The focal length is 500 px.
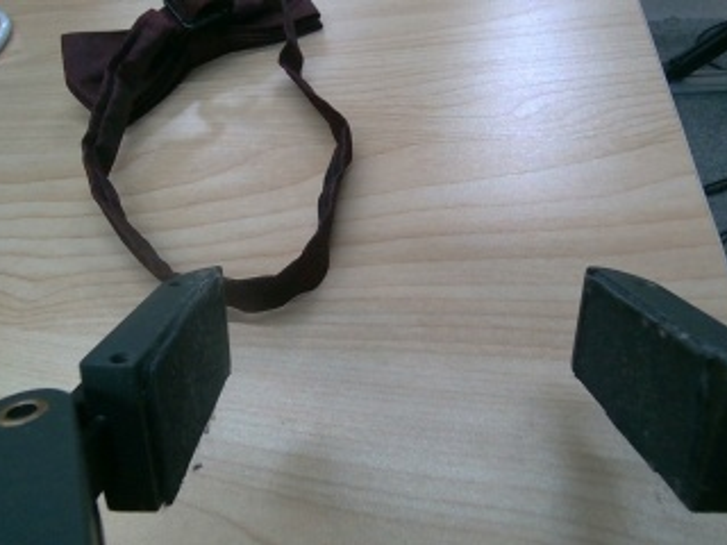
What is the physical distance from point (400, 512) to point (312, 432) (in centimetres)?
2.8

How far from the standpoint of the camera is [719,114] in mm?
1107

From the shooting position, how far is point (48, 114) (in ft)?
0.78

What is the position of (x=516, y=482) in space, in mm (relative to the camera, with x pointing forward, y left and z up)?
(106, -33, -45)

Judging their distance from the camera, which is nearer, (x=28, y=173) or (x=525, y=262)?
(x=525, y=262)

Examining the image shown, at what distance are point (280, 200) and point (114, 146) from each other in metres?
0.08

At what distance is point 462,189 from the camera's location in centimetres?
16.0

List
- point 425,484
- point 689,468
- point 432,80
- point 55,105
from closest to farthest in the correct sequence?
point 689,468
point 425,484
point 432,80
point 55,105

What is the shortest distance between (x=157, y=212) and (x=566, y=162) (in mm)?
143

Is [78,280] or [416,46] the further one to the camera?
[416,46]

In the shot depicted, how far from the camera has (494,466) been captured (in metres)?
0.11

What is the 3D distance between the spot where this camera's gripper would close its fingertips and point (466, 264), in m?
0.04

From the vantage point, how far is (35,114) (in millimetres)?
241

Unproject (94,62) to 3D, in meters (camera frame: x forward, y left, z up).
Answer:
(0.222, 0.122, 0.095)

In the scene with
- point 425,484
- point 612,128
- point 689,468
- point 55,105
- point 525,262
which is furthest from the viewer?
point 55,105

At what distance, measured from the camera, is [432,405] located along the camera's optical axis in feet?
0.39

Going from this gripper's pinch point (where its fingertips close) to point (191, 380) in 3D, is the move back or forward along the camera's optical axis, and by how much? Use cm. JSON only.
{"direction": "back", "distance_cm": 3.2}

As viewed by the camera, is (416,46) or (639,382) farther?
(416,46)

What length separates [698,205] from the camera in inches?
5.51

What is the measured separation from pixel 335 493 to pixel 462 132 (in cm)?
12.7

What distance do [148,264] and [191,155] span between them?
5.9 cm

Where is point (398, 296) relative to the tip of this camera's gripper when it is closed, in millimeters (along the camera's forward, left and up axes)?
(27, -1, 0)

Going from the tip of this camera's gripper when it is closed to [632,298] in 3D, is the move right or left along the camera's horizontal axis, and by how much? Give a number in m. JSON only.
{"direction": "right", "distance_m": 0.036}

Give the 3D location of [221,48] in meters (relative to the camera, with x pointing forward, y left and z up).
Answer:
(0.241, 0.070, 0.110)

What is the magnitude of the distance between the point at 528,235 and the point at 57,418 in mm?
123

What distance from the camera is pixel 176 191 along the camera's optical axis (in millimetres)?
185

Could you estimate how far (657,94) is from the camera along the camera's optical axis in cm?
17.1
